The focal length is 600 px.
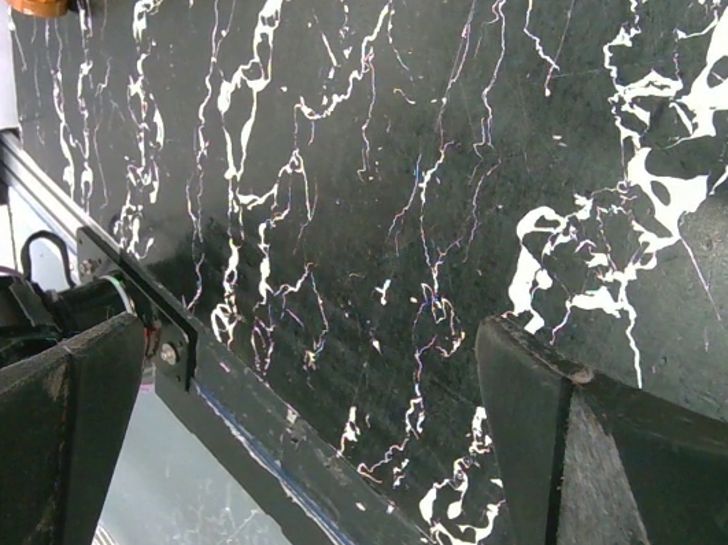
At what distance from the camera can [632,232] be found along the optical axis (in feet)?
0.74

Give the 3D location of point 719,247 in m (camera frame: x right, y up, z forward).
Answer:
(0.121, 0.009, 0.207)

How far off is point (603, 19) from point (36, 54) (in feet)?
1.73

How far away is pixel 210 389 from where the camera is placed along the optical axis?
19.29 inches

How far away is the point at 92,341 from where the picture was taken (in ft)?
0.39

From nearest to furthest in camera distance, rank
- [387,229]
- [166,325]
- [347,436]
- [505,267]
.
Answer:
[505,267] < [387,229] < [347,436] < [166,325]

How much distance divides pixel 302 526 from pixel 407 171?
29.7 cm

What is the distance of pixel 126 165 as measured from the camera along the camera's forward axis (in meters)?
0.48

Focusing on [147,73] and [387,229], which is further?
[147,73]

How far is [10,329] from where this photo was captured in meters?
0.42

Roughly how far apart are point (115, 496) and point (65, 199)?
395mm

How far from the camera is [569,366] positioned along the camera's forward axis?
0.352 feet

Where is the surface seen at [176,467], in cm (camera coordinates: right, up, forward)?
(-18.7, -19.3, 58.5)

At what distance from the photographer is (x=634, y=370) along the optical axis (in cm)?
24.0

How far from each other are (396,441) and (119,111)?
1.086 feet

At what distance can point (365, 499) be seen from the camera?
38.7 cm

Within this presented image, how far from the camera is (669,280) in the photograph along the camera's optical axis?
0.726 feet

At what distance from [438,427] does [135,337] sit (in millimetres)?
215

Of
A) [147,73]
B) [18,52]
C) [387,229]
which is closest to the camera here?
[387,229]

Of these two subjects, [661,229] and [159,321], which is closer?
[661,229]

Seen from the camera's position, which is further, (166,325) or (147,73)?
(166,325)

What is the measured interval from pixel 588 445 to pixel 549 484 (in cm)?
1.9

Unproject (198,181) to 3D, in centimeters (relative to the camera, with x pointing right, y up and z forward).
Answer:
(-11.7, 6.4, 41.2)
